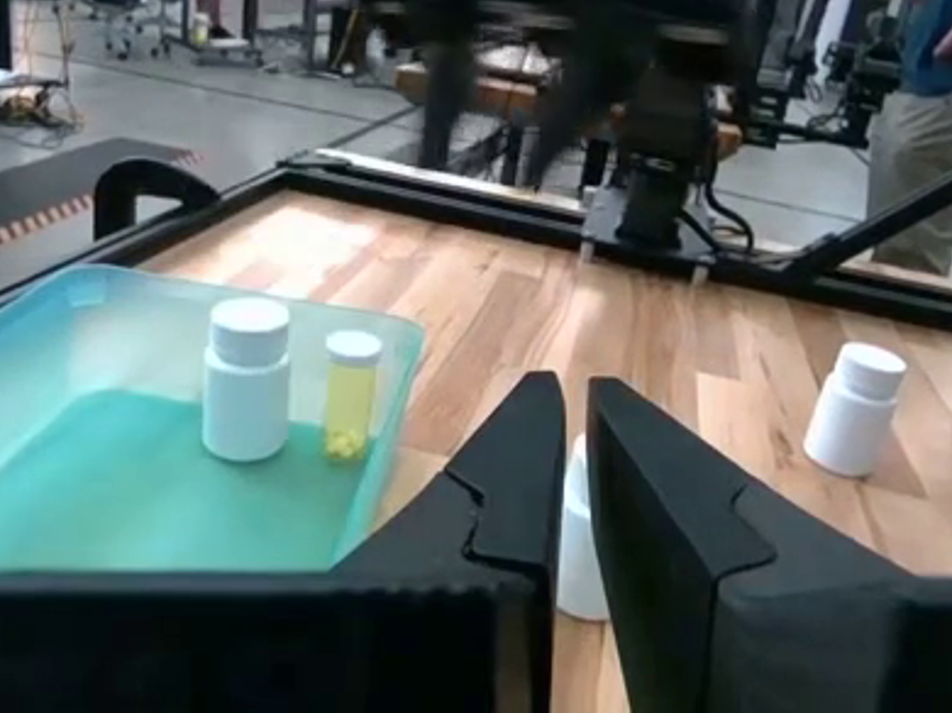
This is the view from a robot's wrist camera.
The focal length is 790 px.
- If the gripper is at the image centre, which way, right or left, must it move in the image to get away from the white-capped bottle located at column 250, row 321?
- Right.
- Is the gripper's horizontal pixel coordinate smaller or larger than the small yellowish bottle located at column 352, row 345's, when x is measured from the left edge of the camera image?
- Larger.
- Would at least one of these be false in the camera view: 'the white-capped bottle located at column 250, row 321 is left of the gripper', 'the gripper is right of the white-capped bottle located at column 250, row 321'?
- No.
